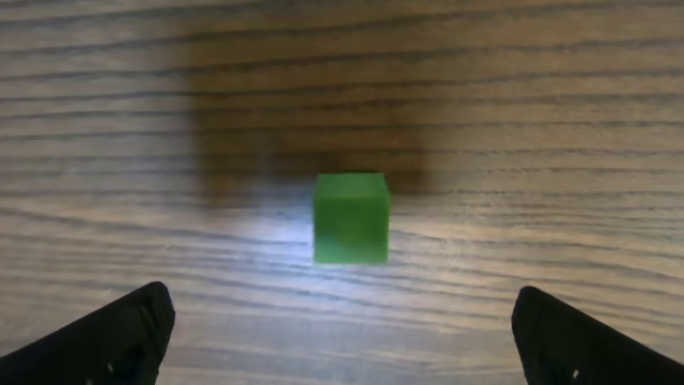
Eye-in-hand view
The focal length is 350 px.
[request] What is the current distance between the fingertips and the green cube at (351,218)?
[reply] 30 mm
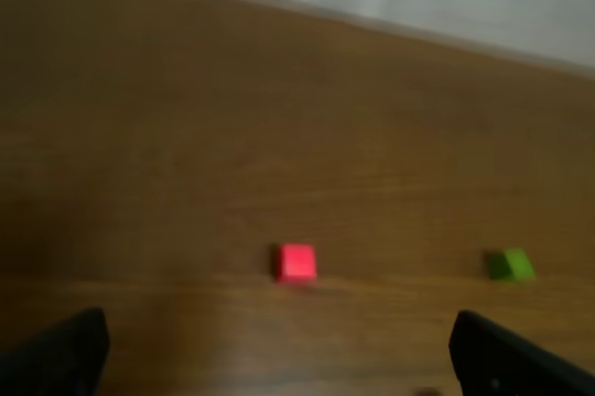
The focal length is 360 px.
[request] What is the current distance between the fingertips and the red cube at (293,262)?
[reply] 195 mm
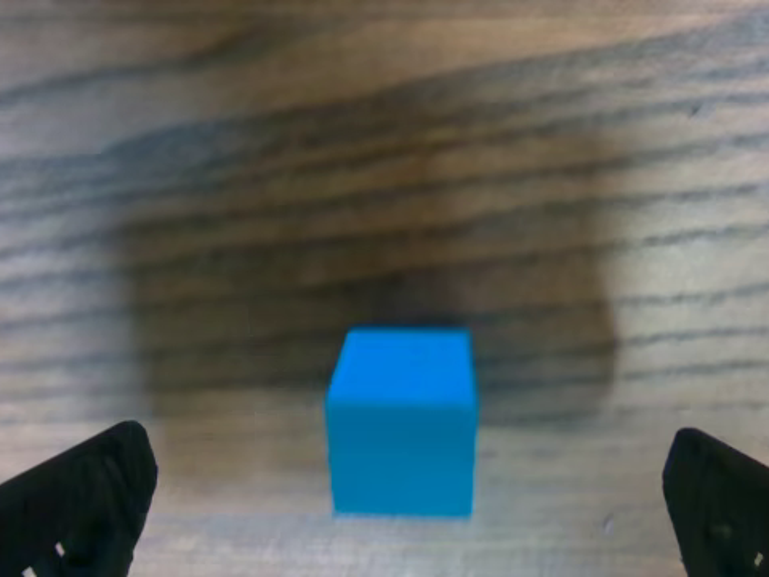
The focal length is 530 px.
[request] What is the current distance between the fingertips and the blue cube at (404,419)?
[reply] 14 mm
